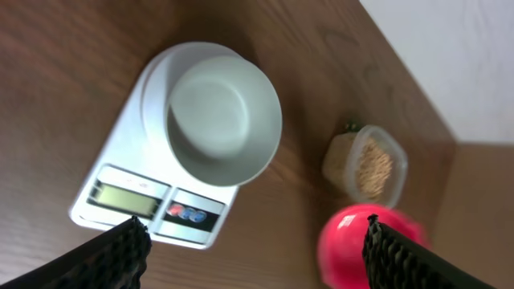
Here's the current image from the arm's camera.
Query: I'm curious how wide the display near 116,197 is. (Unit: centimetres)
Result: approximately 1.9 cm
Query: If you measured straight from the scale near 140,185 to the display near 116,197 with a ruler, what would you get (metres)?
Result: approximately 0.023 m
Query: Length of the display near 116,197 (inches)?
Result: approximately 2.2 in
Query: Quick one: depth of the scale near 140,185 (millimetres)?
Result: approximately 257 mm
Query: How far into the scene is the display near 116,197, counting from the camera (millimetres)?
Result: approximately 248 mm
